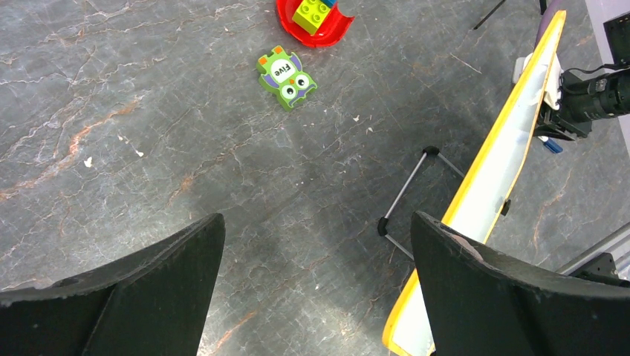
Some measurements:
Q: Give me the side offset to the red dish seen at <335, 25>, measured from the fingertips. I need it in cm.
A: Should be 2.4 cm right.
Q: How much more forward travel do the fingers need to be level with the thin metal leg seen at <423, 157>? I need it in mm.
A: 243 mm ahead.
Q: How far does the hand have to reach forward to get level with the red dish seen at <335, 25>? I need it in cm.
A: 33.5 cm ahead.
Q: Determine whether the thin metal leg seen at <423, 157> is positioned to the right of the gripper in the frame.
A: yes
